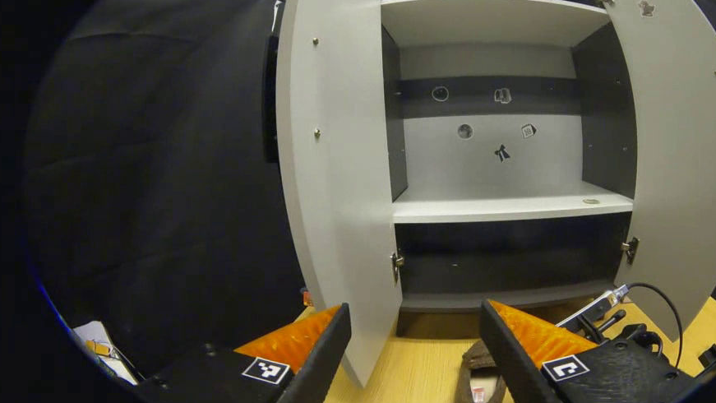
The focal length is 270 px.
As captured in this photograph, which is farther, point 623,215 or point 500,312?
point 623,215

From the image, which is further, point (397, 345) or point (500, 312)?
point (397, 345)

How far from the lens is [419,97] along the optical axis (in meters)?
0.630

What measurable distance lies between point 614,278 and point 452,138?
1.828 ft

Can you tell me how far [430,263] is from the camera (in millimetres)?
619

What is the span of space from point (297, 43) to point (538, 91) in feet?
2.112

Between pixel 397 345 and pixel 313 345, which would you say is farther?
pixel 397 345

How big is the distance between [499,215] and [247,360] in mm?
393

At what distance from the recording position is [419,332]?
509mm

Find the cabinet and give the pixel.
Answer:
(510, 206)

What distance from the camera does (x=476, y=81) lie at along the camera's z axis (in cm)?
57.0

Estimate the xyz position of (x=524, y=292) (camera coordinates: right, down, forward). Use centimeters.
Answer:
(31.7, 21.2, 41.5)

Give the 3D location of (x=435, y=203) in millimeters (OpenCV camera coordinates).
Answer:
(143, 5, 474)

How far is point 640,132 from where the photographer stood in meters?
0.226

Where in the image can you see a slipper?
(478, 393)

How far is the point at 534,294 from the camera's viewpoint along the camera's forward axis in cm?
39.7

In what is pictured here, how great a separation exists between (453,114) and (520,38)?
29.9cm

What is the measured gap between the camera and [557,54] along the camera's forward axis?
1.471 ft

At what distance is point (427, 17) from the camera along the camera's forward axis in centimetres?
39.6
